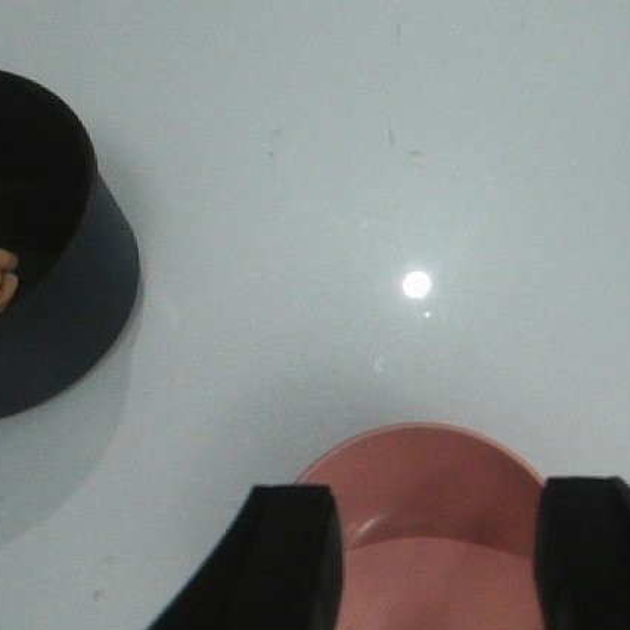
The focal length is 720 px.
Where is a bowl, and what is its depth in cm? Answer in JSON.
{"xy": [31, 192], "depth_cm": 44.9}
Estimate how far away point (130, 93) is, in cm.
50.2
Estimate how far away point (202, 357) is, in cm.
40.6
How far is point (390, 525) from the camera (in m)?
0.352
